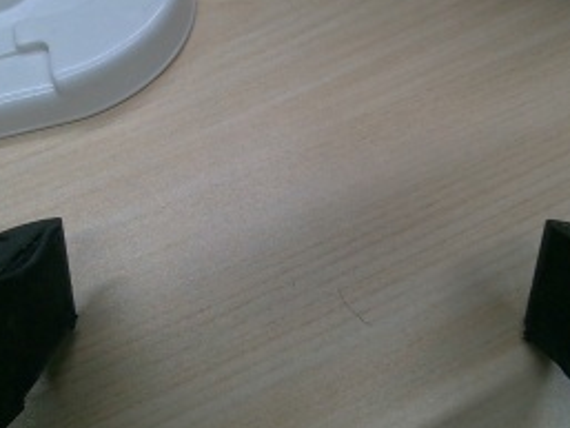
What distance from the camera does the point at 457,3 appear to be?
0.147m

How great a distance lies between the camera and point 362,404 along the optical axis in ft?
0.315

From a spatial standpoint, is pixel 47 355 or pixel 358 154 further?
pixel 358 154

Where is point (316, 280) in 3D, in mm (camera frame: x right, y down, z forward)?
(7, 15, 107)

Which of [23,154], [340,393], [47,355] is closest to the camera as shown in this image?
[47,355]

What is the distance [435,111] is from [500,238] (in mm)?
37

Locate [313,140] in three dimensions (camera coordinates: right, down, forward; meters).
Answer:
(0.007, -0.019, 0.123)

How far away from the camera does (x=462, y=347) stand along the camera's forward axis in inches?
4.01

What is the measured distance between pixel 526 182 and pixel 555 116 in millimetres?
24

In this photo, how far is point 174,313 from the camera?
102mm

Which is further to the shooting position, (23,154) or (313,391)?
(23,154)

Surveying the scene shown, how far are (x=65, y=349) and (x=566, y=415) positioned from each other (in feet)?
0.334

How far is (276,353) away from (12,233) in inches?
2.17

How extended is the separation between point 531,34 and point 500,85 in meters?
0.023

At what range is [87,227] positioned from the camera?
0.360 ft

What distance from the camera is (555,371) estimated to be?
0.101m

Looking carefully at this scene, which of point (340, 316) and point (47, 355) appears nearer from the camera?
point (47, 355)

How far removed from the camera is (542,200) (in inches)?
4.65

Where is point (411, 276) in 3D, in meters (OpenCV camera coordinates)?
(0.028, 0.014, 0.108)

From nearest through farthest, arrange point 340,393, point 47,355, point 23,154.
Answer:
point 47,355 < point 340,393 < point 23,154

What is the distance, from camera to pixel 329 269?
108 millimetres

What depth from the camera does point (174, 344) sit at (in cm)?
9.9

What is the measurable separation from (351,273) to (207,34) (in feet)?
0.264
